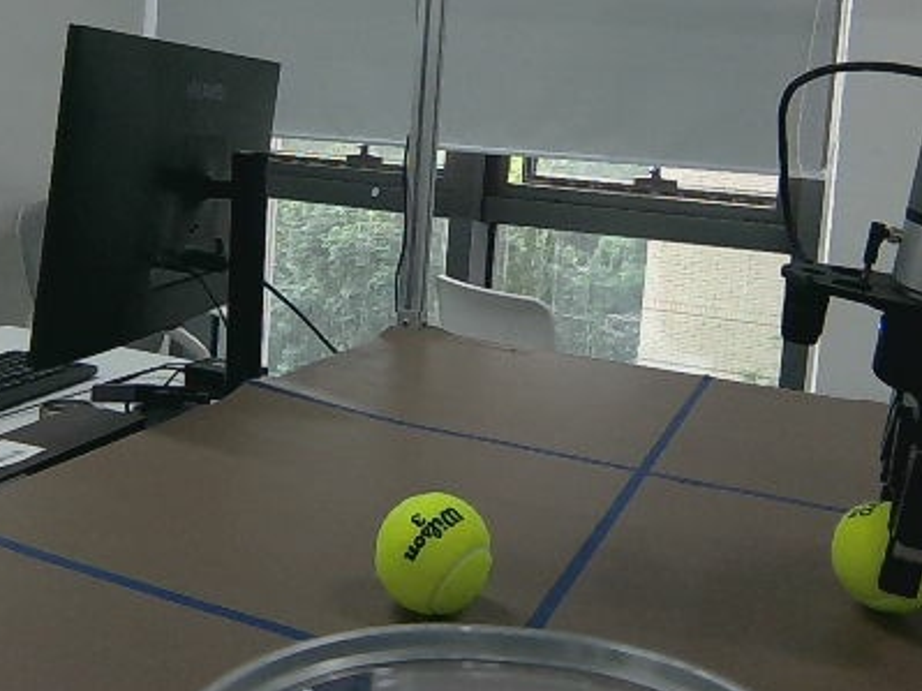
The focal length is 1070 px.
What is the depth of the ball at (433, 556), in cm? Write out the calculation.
Actual size ≈ 6.6 cm
Endpoints: (433, 493), (433, 613)
Size in the image = 613 - 493 = 120 px
Distance from the camera = focal length * actual size / size in the image = 1070 * 6.6 / 120 = 58.9 cm
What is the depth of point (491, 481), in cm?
85.9
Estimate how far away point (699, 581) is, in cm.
70.6
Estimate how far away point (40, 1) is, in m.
2.485
